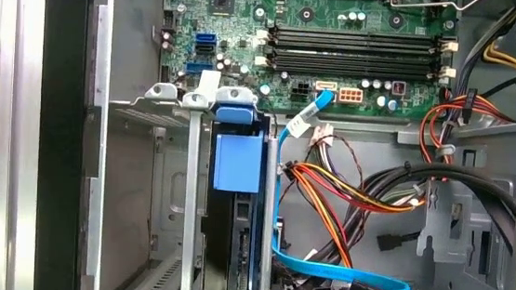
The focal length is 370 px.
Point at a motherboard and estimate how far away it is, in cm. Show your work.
Pixel: (295, 21)
Opposite edges: (161, 32), (456, 32)
Apparent span = 456 − 161 = 295 px
True span ≈ 24.5 cm
Depth = focal length × true span ÷ apparent span = 370 × 24.5 ÷ 295 = 30.7 cm
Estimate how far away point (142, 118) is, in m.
0.253
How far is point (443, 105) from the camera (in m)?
0.281
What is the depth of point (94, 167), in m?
0.164
